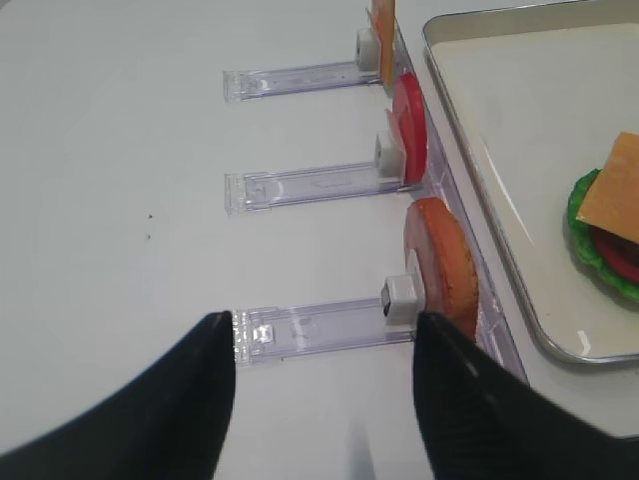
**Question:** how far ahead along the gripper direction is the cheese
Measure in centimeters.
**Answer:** 20.1 centimeters

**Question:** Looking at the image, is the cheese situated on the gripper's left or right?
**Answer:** right

